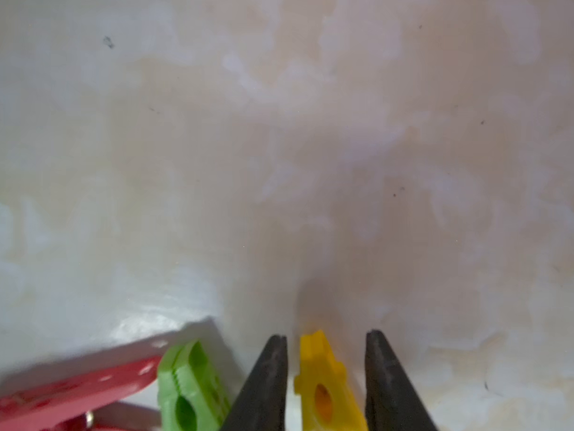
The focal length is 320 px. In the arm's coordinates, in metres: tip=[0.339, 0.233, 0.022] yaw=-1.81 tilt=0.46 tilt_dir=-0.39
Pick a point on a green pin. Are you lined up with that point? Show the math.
Green pin: pixel (194, 403)
Where the gripper would land: (330, 349)
Error right in the picture ≈ -0.040 m
Error up in the picture ≈ -0.013 m
Picture right, in the arm's axes = (cos(yaw), sin(yaw)) = (cos(-1.81), sin(-1.81)) = (-0.237, -0.972)
Picture up, in the arm's axes = (-sin(yaw), cos(yaw)) = (0.972, -0.237)
Move = error right × picture right + error up × picture up = -0.040 × (-0.237, -0.972) + (-0.013) × (0.972, -0.237) = (-0.003, 0.042) m
New position = tip + move = (0.339, 0.233) + (-0.003, 0.042) = (0.336, 0.275) m
Length of the move = √((-0.003)² + 0.042²) = 0.042 m
Lined up (within 0.02 m)? 0.042 ≥ 0.02, so no
